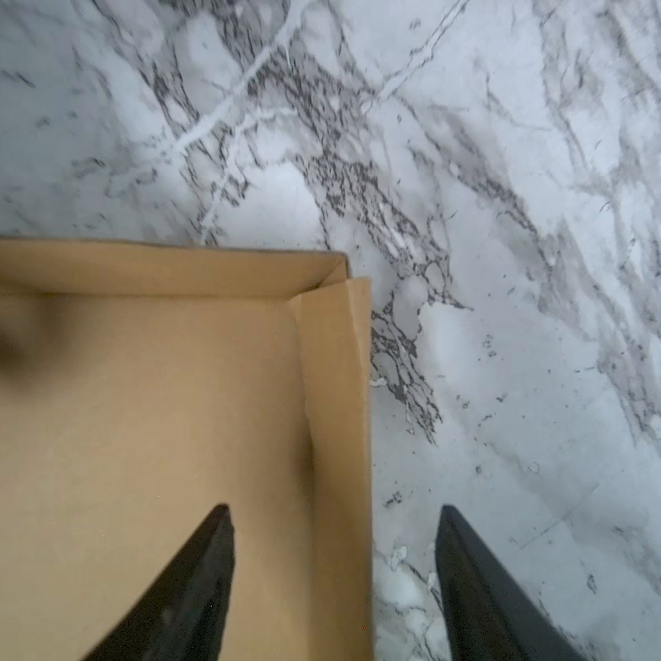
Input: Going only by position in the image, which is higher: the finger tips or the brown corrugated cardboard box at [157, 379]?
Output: In the image, the brown corrugated cardboard box at [157, 379] appears higher than the finger tips.
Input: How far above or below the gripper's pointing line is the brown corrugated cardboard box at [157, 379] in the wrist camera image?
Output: A correction of 0.011 m up.
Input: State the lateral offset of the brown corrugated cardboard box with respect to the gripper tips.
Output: Around 0.061 m left.
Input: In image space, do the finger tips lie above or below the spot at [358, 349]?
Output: The finger tips appear below the spot at [358, 349] in the photo.
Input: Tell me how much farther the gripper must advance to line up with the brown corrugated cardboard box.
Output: 0.045 m.
